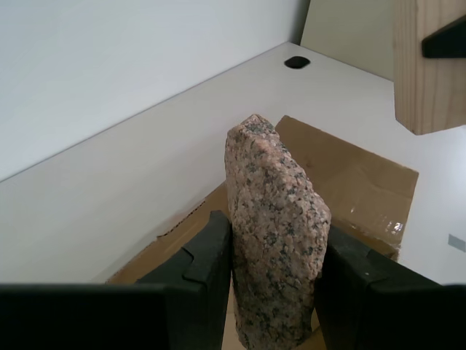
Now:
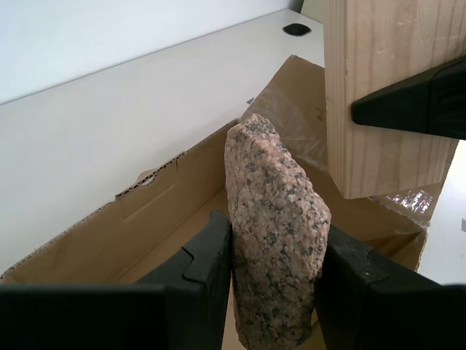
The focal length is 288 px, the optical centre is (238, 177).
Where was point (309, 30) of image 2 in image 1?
[308, 62]
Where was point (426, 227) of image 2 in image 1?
[398, 249]
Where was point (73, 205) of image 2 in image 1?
[117, 240]
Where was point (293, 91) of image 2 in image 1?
[287, 144]
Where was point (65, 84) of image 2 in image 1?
[101, 135]
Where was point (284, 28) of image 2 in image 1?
[285, 62]
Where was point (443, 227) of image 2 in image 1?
[431, 242]
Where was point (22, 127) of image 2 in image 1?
[71, 177]
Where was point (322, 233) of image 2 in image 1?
on the gripper
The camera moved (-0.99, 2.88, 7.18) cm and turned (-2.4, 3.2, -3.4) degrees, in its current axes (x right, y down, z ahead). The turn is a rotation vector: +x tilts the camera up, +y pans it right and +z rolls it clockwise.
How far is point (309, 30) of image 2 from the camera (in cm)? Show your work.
In image 1: (308, 62)
Lens distortion: small
Without the rotation = (308, 62) rotated by (2.4, -3.2, 3.4) degrees = (299, 53)
Disparity in y = 53 − 30 = 23 px
Pixels from centre = 53 − 177 = -124 px
Depth = (focal length × move down − pixels from centre × move ahead) / disparity = (288 × 2.88 − (-124) × 7.18) / 23 = (829.44 − (-890.32)) / 23 = 1719.76 / 23 = 74.8 cm
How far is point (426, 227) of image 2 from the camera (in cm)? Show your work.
In image 1: (398, 249)
Lens distortion: small
Without the rotation = (398, 249) rotated by (2.4, -3.2, 3.4) degrees = (372, 243)
Disparity in x = 372 − 426 = -54 px
Pixels from centre = 372 − 238 = 134 px
Depth = (focal length × move right − pixels from centre × move ahead) / disparity = (288 × (-0.99) − 134 × 7.18) / (-54) = (-285.12 − 962.12) / (-54) = -1247.24 / (-54) = 23.1 cm
